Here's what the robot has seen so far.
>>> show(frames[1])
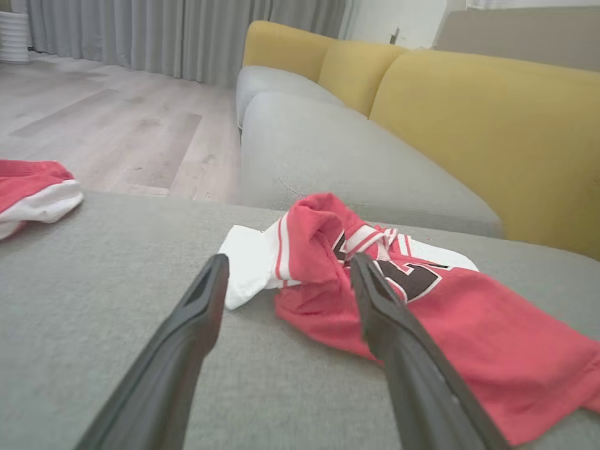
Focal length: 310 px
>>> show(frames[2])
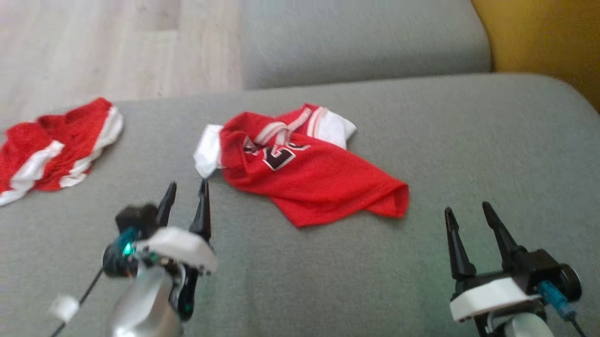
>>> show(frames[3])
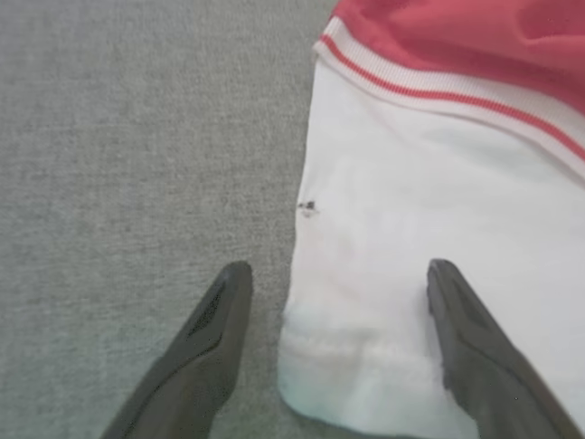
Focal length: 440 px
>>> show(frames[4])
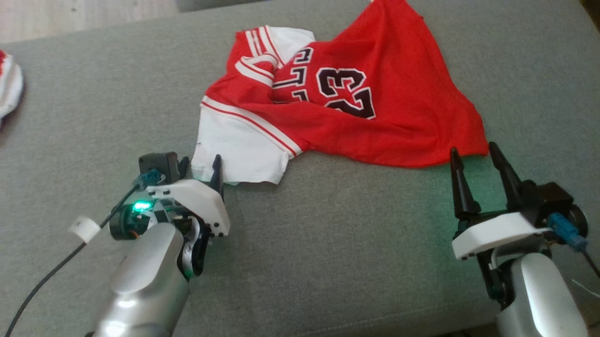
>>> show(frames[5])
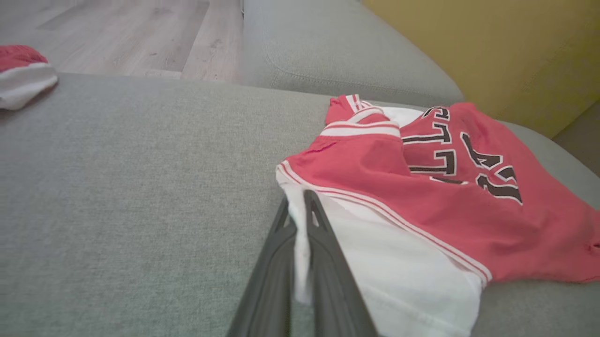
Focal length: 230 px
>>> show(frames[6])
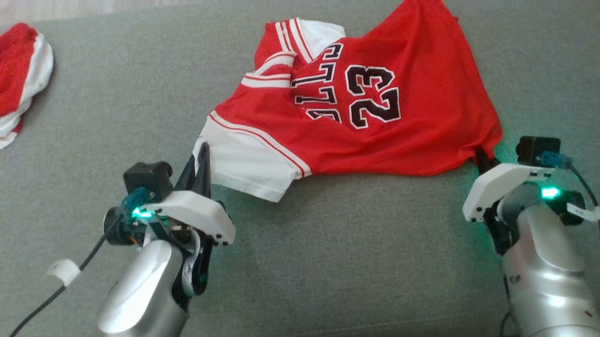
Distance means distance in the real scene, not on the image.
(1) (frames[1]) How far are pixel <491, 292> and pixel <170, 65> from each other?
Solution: 369.3 centimetres
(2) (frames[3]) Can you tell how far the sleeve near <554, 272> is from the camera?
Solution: 11.1 centimetres
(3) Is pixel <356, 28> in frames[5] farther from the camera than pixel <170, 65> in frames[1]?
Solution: no
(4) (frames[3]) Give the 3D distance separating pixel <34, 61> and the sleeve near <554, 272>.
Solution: 16.6 centimetres
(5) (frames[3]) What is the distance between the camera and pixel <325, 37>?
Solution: 14.4 centimetres
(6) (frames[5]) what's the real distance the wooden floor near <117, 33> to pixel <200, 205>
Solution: 147.3 centimetres
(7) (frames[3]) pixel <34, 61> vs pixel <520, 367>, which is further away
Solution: pixel <34, 61>
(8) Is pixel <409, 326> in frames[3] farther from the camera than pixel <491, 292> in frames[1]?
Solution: no
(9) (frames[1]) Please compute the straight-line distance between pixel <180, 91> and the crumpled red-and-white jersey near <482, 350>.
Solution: 292.9 centimetres
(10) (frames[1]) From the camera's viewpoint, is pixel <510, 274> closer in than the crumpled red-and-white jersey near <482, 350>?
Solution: no
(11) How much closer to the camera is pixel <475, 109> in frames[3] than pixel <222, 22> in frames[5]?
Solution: 135.4 centimetres
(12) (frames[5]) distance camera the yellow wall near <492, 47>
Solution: 56.4 centimetres
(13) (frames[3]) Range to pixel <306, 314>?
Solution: 10.0 centimetres
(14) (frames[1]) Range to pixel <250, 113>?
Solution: 124.7 centimetres
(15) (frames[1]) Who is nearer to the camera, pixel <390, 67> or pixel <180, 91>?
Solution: pixel <390, 67>
